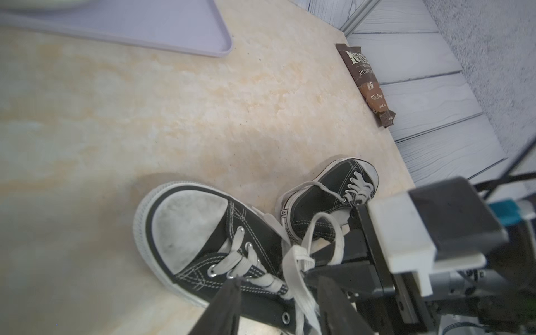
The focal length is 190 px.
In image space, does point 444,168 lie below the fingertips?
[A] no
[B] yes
[A] no
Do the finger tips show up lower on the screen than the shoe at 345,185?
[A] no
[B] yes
[B] yes
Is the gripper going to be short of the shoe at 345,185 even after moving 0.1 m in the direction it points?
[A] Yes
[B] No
[A] Yes
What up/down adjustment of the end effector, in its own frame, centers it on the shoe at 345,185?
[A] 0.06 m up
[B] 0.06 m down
[B] 0.06 m down
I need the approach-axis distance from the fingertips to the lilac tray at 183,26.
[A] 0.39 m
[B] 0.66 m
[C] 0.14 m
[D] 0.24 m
[D] 0.24 m
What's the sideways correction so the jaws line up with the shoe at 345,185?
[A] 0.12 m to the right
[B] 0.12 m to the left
[A] 0.12 m to the right
